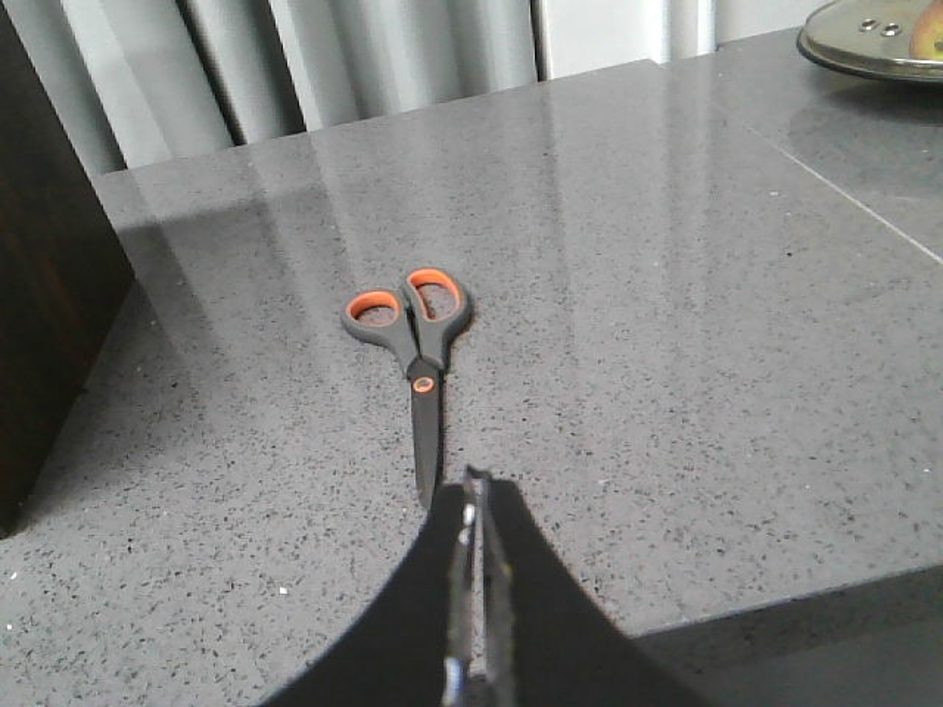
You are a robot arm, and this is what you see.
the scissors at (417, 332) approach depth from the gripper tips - 304 mm
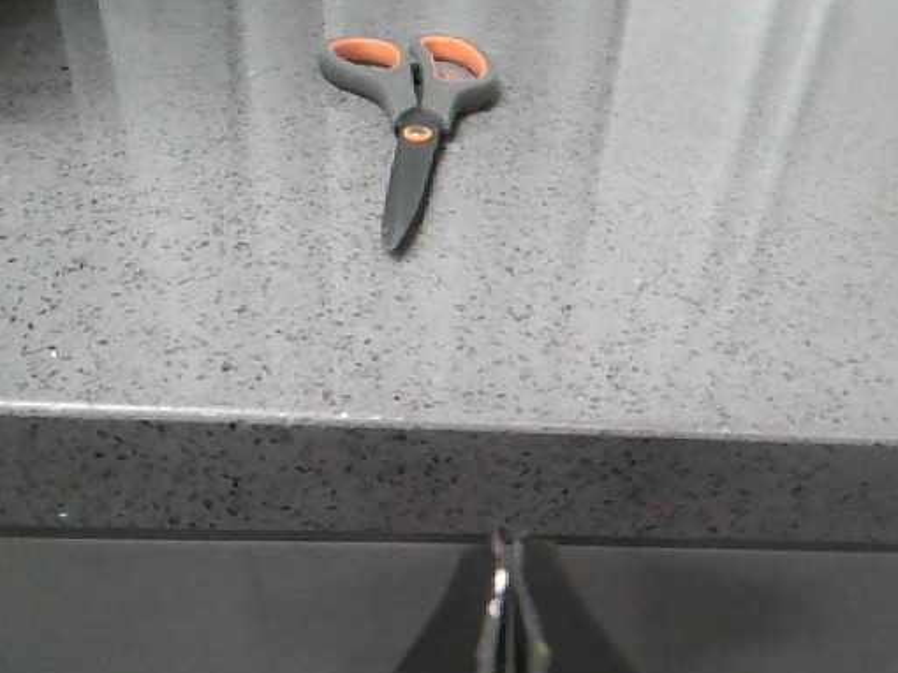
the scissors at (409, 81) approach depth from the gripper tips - 287 mm
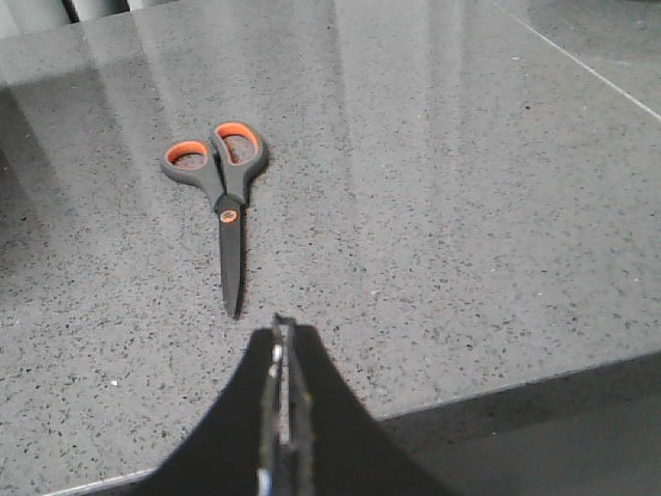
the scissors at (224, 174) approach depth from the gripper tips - 299 mm
